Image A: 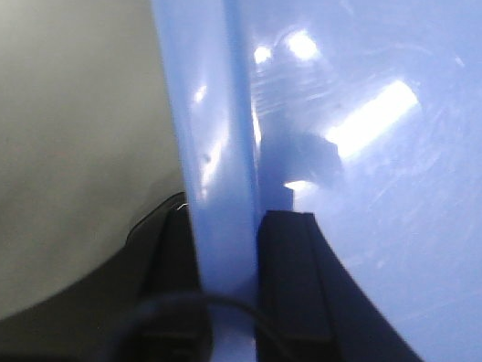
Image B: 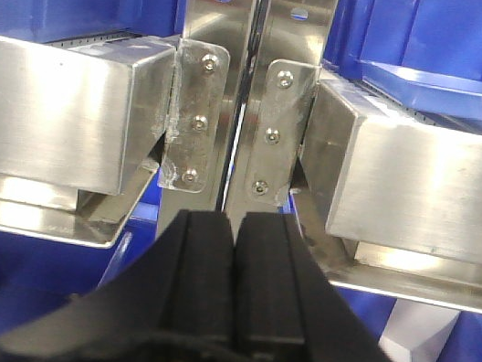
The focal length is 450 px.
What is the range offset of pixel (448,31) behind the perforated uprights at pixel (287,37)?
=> 13.8 in
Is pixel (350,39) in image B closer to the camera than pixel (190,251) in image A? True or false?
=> false
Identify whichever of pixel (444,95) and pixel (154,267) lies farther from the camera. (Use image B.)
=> pixel (444,95)
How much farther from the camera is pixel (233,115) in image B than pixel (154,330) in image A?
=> 10.8 in
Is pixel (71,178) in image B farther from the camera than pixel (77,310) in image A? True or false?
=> true
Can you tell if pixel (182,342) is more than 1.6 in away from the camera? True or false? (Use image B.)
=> true
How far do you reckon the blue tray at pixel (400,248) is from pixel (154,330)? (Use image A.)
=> 4.3 in
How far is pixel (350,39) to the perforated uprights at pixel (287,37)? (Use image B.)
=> 15.5 in
